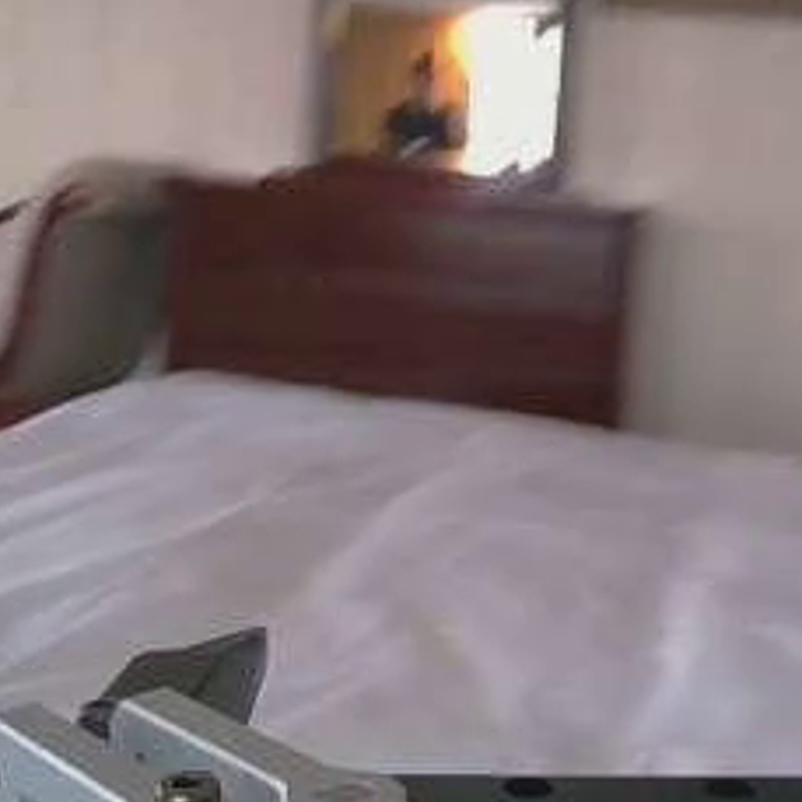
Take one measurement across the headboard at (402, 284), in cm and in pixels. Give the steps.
True span ≈ 109.1 cm
Edges: (172, 255), (624, 312)
Span in pixels = sqrt((624 - 172)^2 + (312 - 255)^2) = 456 px
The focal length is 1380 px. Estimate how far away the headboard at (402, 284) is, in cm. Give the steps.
Depth = focal length * true span / span in pixels = 1380 * 109.1 / 456 = 330.2 cm
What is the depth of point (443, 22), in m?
3.57
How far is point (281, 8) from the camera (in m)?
3.65
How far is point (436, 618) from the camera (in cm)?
95.5
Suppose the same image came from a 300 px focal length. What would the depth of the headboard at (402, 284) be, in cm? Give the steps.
Depth = focal length * true span / span in pixels = 300 * 109.1 / 456 = 71.8 cm
